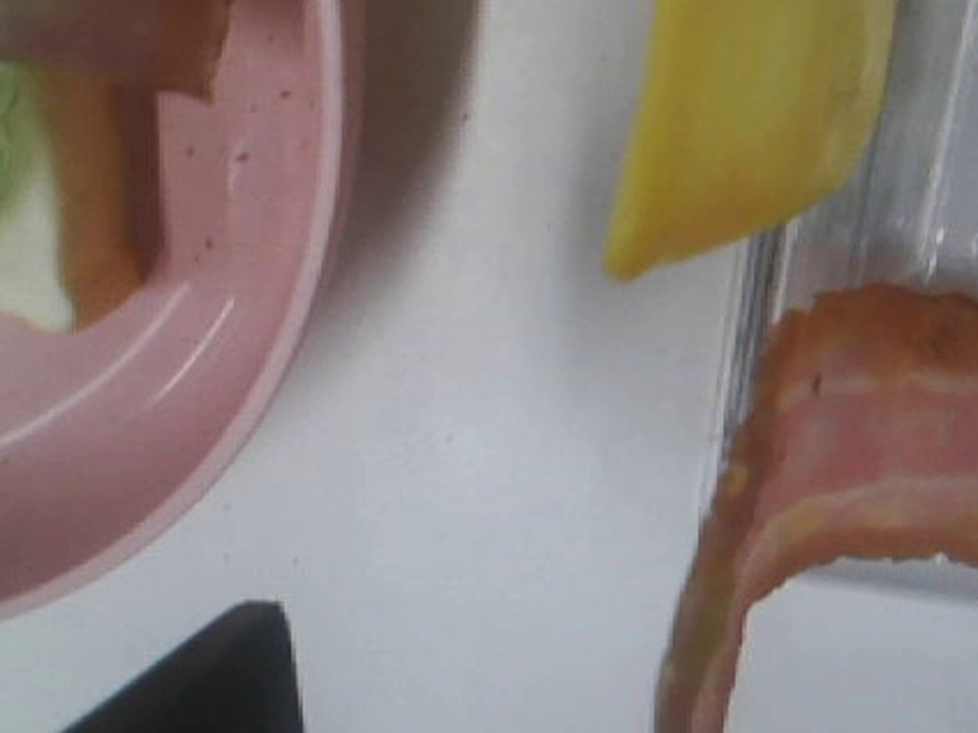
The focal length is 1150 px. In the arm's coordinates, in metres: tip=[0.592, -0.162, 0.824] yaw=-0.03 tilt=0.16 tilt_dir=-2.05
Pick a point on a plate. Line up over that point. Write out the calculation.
Plate: pixel (68, 445)
Going straight down, the gripper lands at: (686, 320)
Error right in the picture ≈ -0.104 m
Error up in the picture ≈ -0.024 m
Picture right, in the arm's axes = (cos(yaw), sin(yaw)) = (cos(-0.03), sin(-0.03)) = (1.000, -0.030)
Picture up, in the arm's axes = (-sin(yaw), cos(yaw)) = (0.030, 1.000)
Move = error right · picture right + error up · picture up = -0.104 · (1.000, -0.030) + (-0.024) · (0.030, 1.000) = (-0.105, -0.021) m
New position = tip + move = (0.592, -0.162) + (-0.105, -0.021) = (0.487, -0.183) m
Distance to move = √((-0.105)² + (-0.021)²) = 0.107 m
Already lined up (within 0.02 m)? 0.107 ≥ 0.02, so no
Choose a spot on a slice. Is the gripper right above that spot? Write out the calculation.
Slice: pixel (921, 426)
Going straight down, the gripper lands at: (686, 320)
Error right in the picture ≈ 0.037 m
Error up in the picture ≈ -0.008 m
Picture right, in the arm's axes = (cos(yaw), sin(yaw)) = (cos(-0.03), sin(-0.03)) = (1.000, -0.030)
Picture up, in the arm's axes = (-sin(yaw), cos(yaw)) = (0.030, 1.000)
Move = error right · picture right + error up · picture up = 0.037 · (1.000, -0.030) + (-0.008) · (0.030, 1.000) = (0.037, -0.009) m
New position = tip + move = (0.592, -0.162) + (0.037, -0.009) = (0.629, -0.171) m
Distance to move = √(0.037² + (-0.009)²) = 0.038 m
Lined up (within 0.02 m)? 0.038 ≥ 0.02, so no
